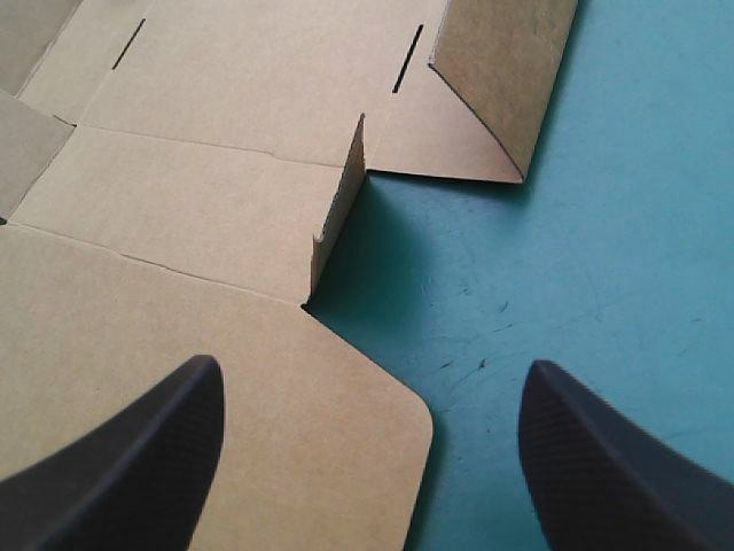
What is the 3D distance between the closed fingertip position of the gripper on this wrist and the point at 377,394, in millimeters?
179

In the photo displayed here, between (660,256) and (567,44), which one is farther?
(567,44)

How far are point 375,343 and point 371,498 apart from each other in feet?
0.258

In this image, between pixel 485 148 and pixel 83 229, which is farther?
pixel 83 229

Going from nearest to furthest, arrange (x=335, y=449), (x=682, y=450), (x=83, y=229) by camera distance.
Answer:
1. (x=682, y=450)
2. (x=335, y=449)
3. (x=83, y=229)

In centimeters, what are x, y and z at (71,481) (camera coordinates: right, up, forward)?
(-3.7, -3.0, 7.3)

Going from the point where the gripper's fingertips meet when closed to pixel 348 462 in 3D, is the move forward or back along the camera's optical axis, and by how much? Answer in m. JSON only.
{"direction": "forward", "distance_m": 0.164}

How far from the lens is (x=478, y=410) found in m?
0.282

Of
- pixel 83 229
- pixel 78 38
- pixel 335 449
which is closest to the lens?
pixel 335 449

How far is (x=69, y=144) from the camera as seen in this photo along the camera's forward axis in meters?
0.481

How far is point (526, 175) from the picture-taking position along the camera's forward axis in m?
0.313

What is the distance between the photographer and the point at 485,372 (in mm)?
288

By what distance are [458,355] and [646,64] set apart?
0.208 metres

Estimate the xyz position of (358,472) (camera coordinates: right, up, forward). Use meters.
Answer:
(-0.004, -0.111, 0.282)

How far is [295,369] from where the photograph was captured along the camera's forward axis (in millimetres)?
318

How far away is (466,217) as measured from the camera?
331 millimetres

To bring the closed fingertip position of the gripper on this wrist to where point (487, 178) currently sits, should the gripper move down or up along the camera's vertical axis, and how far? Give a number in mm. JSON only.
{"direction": "up", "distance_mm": 73}

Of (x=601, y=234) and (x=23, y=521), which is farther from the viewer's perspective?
(x=601, y=234)

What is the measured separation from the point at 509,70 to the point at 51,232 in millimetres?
354

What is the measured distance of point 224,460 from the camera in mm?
308

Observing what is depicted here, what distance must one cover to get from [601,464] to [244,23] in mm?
475

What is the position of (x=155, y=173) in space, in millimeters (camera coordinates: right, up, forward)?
(-159, 57, 430)

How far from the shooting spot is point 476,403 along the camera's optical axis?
0.283 metres

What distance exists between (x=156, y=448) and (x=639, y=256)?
266mm

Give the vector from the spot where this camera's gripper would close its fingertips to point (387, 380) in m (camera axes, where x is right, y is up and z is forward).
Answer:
(0.010, -0.037, 0.175)

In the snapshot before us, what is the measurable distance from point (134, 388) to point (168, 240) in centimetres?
10.3

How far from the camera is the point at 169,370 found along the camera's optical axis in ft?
1.133
